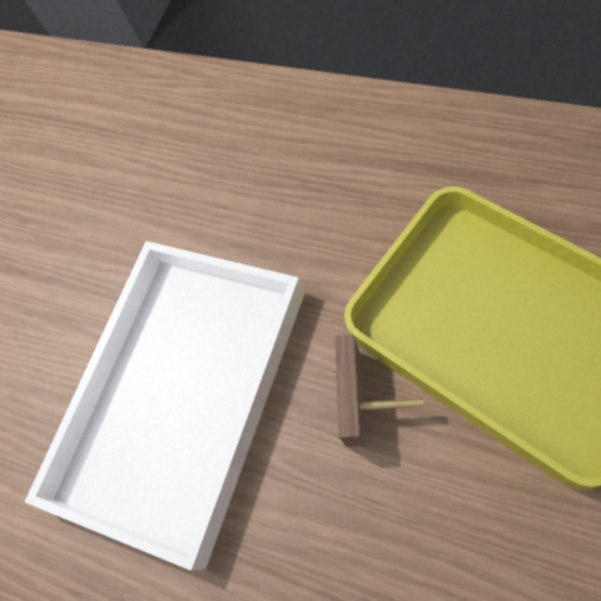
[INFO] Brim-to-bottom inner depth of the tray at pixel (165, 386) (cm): 3.6
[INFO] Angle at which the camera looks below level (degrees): 65
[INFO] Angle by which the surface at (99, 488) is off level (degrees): 0
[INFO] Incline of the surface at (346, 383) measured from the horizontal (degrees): 0
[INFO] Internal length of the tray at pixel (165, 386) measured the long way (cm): 31.9
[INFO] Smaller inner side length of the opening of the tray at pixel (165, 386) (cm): 19.4
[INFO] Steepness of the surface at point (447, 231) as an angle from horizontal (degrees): 0
